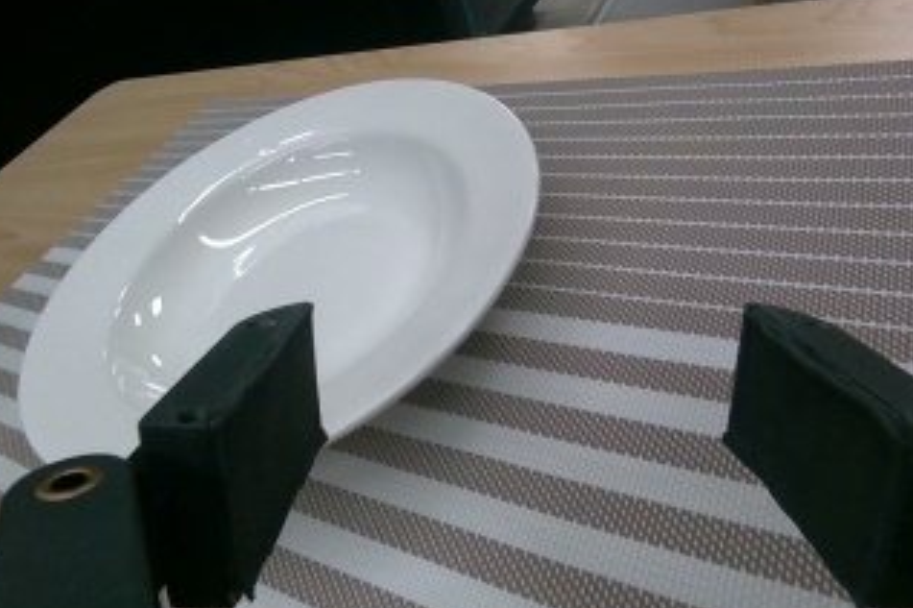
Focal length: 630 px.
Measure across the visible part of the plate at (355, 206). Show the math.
True size ≈ 19.8 cm
Edge pixels: (36, 450), (522, 126)
Size in the image = √((522 − 36)² + (450 − 126)²) = 584 px
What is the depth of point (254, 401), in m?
0.07
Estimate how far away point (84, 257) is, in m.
0.28
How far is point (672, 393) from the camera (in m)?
0.18
